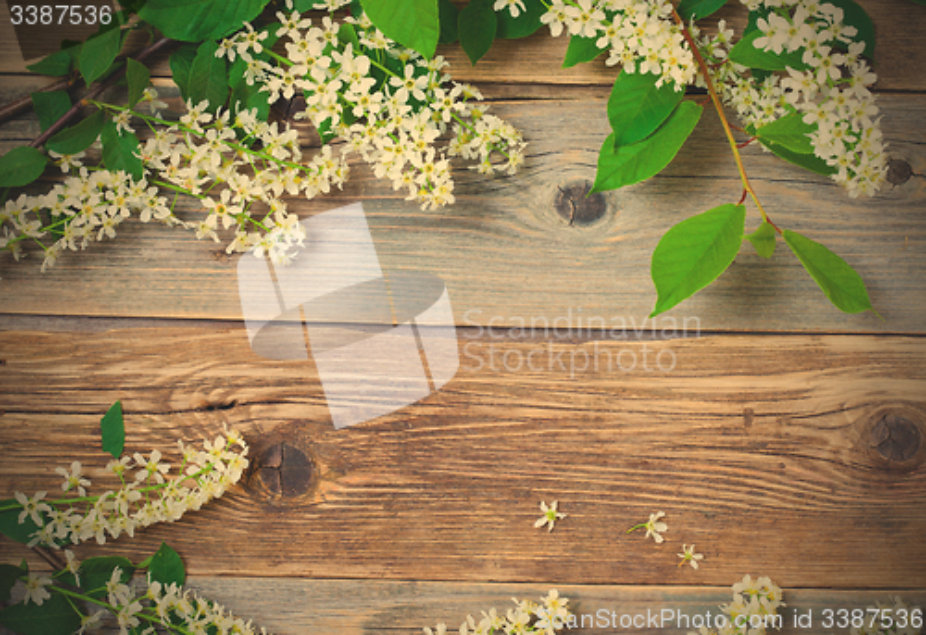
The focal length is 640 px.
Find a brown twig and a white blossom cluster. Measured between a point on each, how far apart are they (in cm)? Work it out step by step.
Brown twig: at (97, 93), depth ≈ 30.4 cm
White blossom cluster: at (136, 493), depth ≈ 29.8 cm
Gap in the image plane ≈ 18.9 cm
Depth gap = 30.4 - 29.8 = 0.6 cm
Straight-line distance = sqrt(gap in the image plane^2 + depth gap^2) = sqrt(18.9^2 + 0.6^2) = 18.9 cm
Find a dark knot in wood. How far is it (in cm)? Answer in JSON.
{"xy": [286, 471], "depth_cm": 31.4}
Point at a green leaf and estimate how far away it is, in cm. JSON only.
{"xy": [695, 254], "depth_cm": 26.4}
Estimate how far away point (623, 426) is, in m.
0.31
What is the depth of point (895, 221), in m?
0.31
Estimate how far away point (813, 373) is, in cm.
31.0
